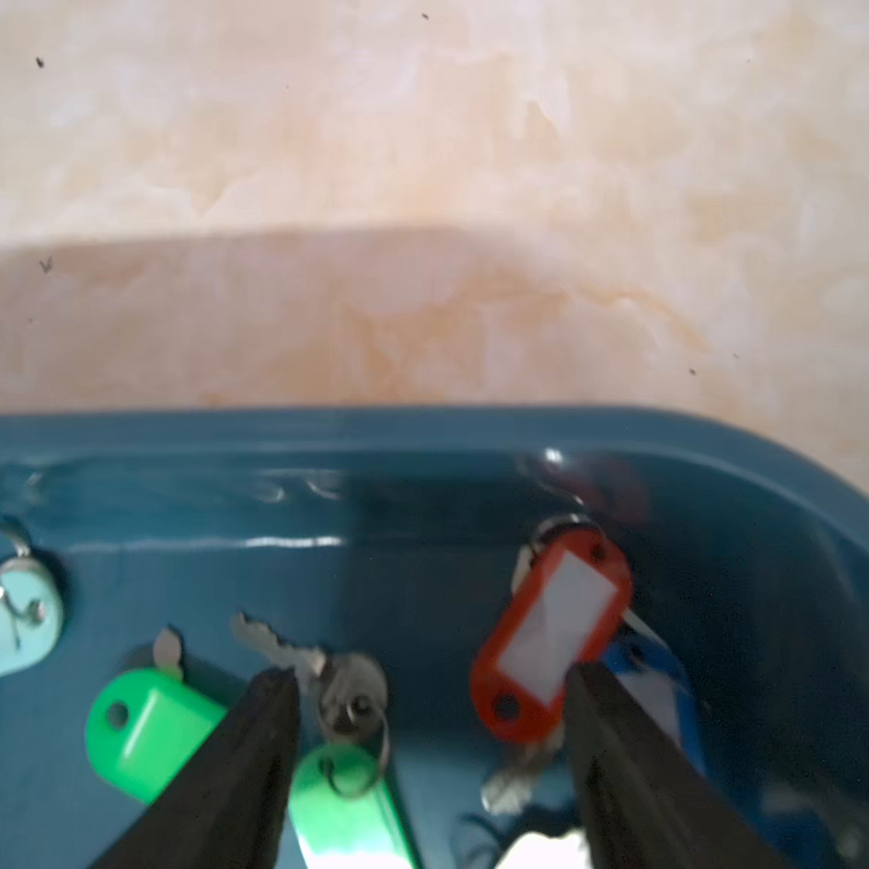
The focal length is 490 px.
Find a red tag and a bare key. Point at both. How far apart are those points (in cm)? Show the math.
Red tag: at (550, 639), depth ≈ 11.2 cm
Bare key: at (321, 661), depth ≈ 11.7 cm
Gap in the image plane ≈ 5.5 cm
Depth gap = 11.7 - 11.2 = 0.5 cm
Distance = √(gap in the image plane² + depth gap²) = √(5.5² + 0.5²) = 5.5 cm
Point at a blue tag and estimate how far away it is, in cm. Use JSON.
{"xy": [652, 678], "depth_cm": 10.9}
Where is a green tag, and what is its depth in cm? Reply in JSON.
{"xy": [337, 806], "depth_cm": 10.8}
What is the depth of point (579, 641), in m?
0.111
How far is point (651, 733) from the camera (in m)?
0.077
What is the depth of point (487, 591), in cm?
11.9
